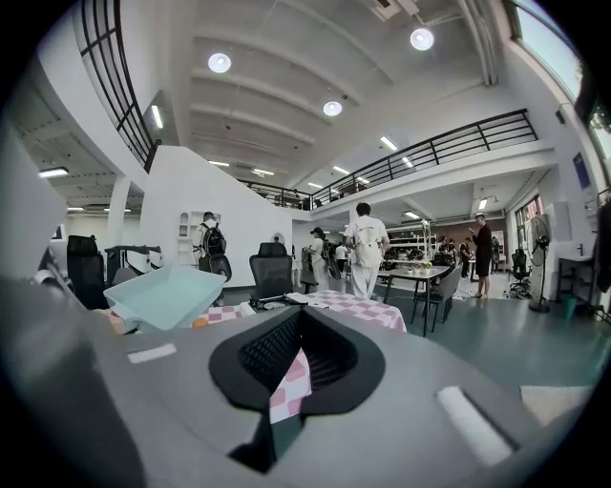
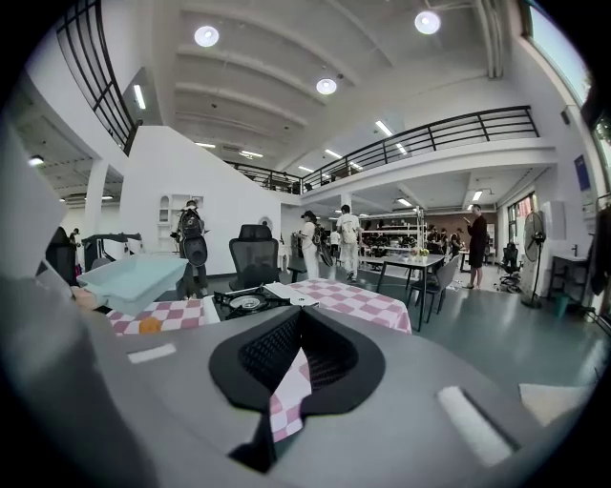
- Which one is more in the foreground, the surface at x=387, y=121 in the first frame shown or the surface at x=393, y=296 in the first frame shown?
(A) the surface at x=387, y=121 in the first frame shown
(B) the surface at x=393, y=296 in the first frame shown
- B
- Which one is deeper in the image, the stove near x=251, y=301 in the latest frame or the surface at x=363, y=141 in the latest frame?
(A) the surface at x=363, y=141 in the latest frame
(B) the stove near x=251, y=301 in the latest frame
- A
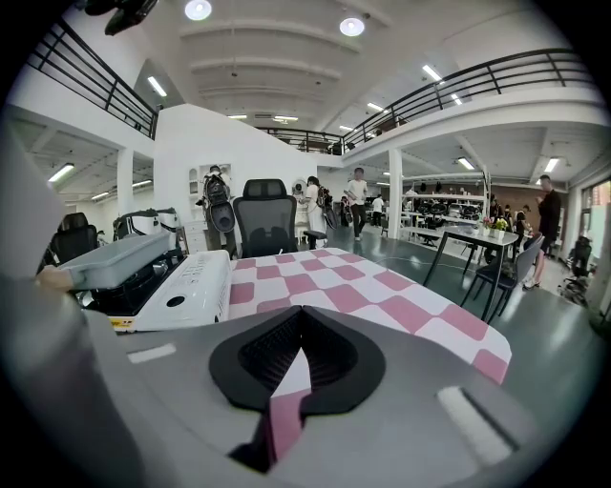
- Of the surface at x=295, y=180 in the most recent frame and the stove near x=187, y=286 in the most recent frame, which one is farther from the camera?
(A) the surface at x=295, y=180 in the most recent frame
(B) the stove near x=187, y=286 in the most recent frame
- A
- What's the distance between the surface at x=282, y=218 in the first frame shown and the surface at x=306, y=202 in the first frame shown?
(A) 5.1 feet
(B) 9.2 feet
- B
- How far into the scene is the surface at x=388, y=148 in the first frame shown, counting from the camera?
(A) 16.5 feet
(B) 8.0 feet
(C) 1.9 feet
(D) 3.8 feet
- A
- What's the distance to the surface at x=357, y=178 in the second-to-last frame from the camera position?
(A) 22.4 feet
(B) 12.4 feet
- B
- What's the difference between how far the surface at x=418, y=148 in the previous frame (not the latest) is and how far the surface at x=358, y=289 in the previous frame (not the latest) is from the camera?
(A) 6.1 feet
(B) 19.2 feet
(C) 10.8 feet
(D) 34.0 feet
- A
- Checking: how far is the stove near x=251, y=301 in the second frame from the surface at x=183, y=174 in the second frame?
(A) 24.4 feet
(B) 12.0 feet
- B
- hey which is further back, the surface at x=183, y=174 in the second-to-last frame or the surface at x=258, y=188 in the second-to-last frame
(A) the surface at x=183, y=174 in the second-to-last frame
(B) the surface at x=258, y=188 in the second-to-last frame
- B
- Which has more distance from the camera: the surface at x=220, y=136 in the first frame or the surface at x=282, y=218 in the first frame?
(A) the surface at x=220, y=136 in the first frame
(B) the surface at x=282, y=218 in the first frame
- A
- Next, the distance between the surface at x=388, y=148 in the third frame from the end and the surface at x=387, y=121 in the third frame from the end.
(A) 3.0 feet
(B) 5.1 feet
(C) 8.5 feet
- B
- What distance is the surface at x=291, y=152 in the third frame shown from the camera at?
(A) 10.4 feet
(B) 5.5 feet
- A
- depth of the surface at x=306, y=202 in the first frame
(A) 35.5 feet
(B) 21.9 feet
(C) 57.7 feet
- B
